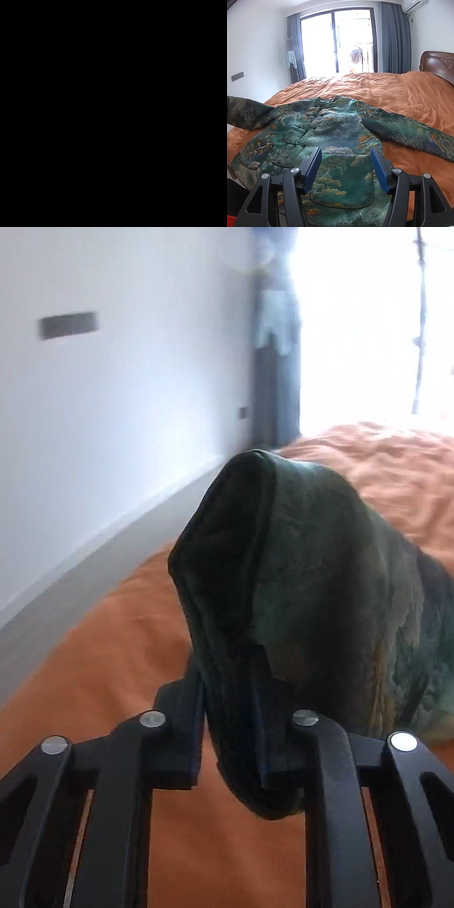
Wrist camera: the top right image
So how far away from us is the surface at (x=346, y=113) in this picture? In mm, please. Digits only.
455
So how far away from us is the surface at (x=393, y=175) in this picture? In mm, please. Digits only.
65
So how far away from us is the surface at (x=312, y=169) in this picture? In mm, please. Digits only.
80
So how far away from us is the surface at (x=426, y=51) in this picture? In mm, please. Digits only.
1141
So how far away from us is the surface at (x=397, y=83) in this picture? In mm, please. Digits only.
985
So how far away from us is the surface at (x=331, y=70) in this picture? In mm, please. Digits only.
2720
